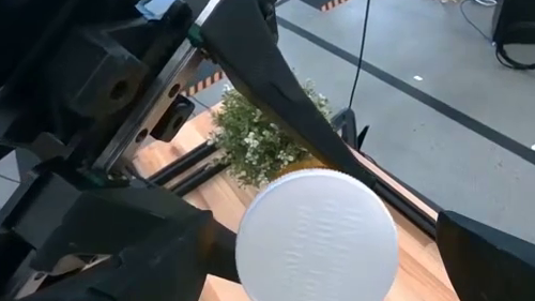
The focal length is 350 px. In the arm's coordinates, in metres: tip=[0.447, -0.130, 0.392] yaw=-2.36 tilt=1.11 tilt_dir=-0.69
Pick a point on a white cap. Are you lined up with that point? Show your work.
White cap: at (316, 238)
Where the gripper would land if it went straight down: (329, 222)
Offset right in the image ≈ -0.004 m
Offset up in the image ≈ -0.009 m
Image right, in the arm's axes = (cos(yaw), sin(yaw)) = (cos(-2.36), sin(-2.36)) = (-0.710, -0.704)
Image up, in the arm's axes = (-sin(yaw), cos(yaw)) = (0.704, -0.710)
Move = offset right × image right + offset up × image up = -0.004 × (-0.710, -0.704) + (-0.009) × (0.704, -0.710) = (-0.003, 0.009) m
Goal = tip + move = (0.447, -0.130) + (-0.003, 0.009) = (0.444, -0.121) m
Length of the move = √((-0.003)² + 0.009²) = 0.009 m
Lined up (within 0.02 m)? 0.009 < 0.02, so yes
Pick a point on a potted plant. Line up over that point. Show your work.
Potted plant: at (261, 151)
Where the gripper would land if it went straight down: (329, 222)
Offset right in the image ≈ -0.102 m
Offset up in the image ≈ 0.268 m
Image right, in the arm's axes = (cos(yaw), sin(yaw)) = (cos(-2.36), sin(-2.36)) = (-0.710, -0.704)
Image up, in the arm's axes = (-sin(yaw), cos(yaw)) = (0.704, -0.710)
Move = offset right × image right + offset up × image up = -0.102 × (-0.710, -0.704) + 0.268 × (0.704, -0.710) = (0.261, -0.118) m
Goal = tip + move = (0.447, -0.130) + (0.261, -0.118) = (0.708, -0.248) m
Length of the move = √(0.261² + (-0.118)²) = 0.286 m
Lined up before the move (within 0.02 m)? 0.286 ≥ 0.02, so no
